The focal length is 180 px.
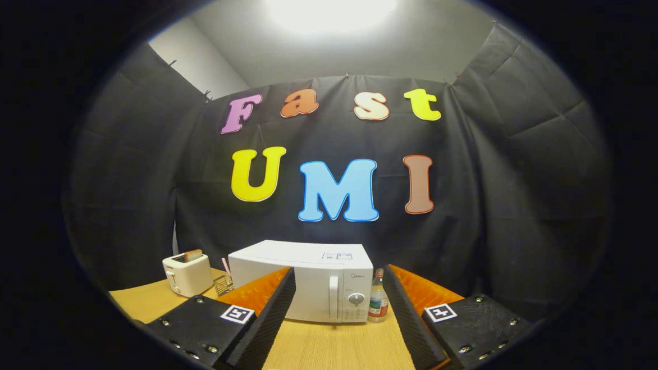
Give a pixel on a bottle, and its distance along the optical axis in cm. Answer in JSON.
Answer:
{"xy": [378, 304], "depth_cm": 38.4}

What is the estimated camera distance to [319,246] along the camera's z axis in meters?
0.603

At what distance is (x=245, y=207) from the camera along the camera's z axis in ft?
2.773

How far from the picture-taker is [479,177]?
640mm

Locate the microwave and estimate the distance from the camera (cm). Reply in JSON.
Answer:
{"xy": [307, 282], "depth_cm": 39.5}

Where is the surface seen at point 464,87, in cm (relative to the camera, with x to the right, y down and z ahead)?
(74.9, -66.7, 68.2)

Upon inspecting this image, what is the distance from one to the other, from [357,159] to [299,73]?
1896 mm

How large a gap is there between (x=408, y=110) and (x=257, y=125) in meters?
0.839

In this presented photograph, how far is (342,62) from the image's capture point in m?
1.627

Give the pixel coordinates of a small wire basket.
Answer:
(223,283)

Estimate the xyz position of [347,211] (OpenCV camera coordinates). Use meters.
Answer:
(0.079, 0.128, 0.772)

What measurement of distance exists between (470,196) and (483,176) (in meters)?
0.129

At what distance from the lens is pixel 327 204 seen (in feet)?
2.595

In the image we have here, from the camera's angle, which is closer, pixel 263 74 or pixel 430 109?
pixel 430 109

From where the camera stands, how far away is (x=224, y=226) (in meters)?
0.833

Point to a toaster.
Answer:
(187, 273)

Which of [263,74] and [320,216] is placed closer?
[320,216]

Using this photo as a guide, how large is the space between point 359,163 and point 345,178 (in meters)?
0.103

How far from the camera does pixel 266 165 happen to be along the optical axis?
883 mm

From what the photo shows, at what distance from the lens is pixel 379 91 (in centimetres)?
90.5

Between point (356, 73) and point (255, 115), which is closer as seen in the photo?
point (255, 115)
